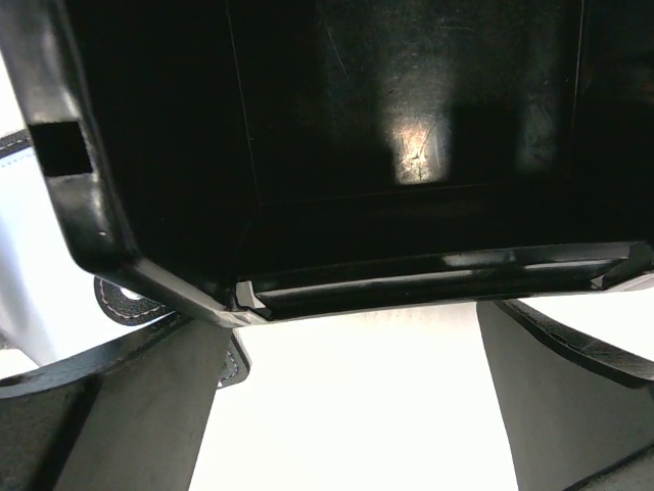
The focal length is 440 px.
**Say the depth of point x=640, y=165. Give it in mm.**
100 mm

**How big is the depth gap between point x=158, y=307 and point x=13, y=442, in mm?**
86 mm

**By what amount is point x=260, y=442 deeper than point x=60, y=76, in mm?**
120 mm

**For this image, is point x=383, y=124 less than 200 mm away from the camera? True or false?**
true

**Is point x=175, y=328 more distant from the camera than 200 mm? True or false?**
false

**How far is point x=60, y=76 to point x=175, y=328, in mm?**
70 mm

